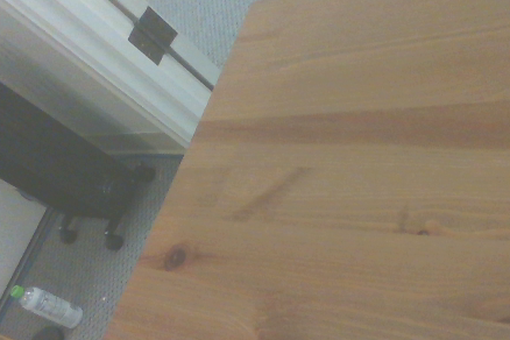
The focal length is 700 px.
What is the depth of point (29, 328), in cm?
223.0
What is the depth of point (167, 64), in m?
1.95
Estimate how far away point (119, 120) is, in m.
2.15
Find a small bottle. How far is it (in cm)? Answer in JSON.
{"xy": [39, 302], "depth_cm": 197.6}
